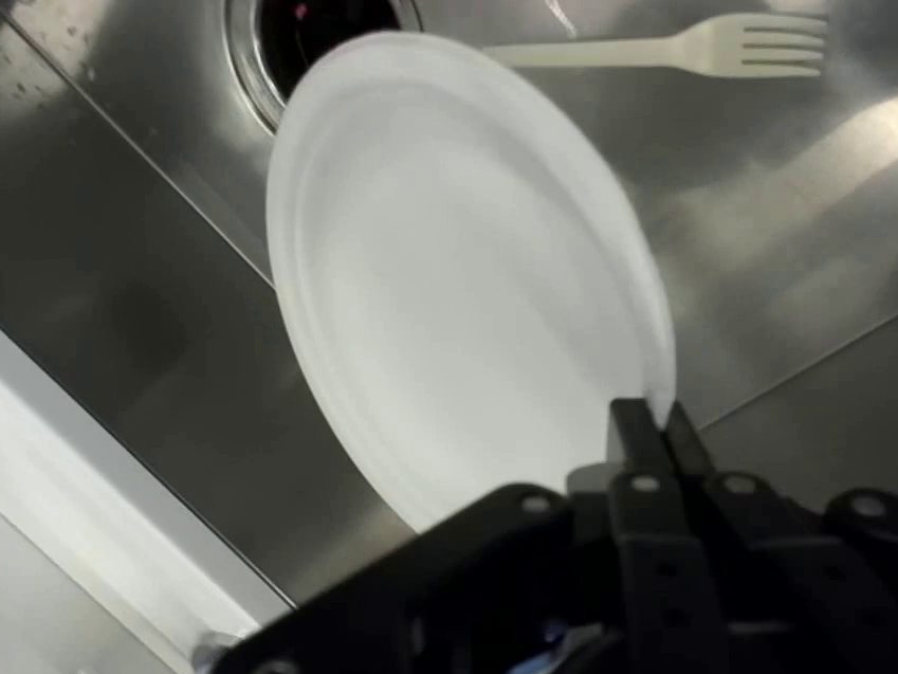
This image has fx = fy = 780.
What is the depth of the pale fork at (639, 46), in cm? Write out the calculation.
Real size ≈ 14.6 cm
Endpoints: (500, 46), (824, 46)
Size in the image = 824 − 500 = 324 px
Depth = focal length × real size ÷ size in the image = 780 × 14.6 ÷ 324 = 35.1 cm
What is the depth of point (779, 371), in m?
0.39
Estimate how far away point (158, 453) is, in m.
0.40
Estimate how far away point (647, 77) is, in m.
0.36
